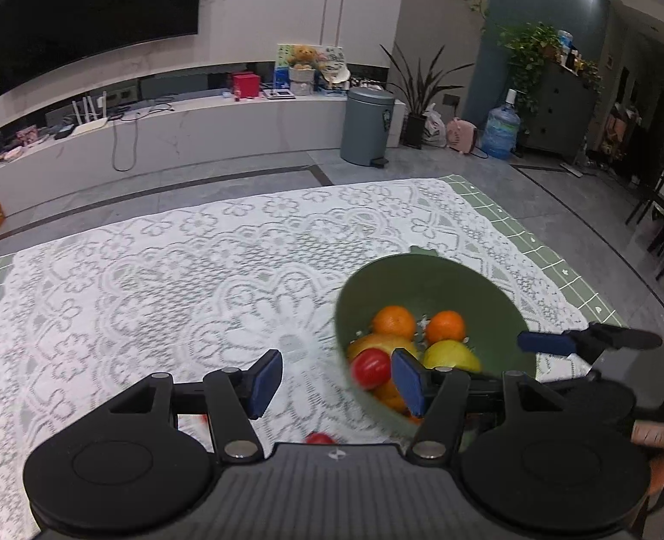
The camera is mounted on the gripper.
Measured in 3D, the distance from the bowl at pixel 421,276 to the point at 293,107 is 1517 millimetres.
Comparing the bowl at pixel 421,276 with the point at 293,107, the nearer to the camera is the bowl at pixel 421,276.
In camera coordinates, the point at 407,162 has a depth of 1815 millimetres.
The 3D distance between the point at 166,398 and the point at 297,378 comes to 241 millimetres.
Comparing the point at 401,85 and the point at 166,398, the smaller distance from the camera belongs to the point at 166,398.
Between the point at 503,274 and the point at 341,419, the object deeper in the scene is the point at 503,274.
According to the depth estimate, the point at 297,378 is 306 millimetres from the camera.
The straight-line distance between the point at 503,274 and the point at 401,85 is 1864 millimetres.
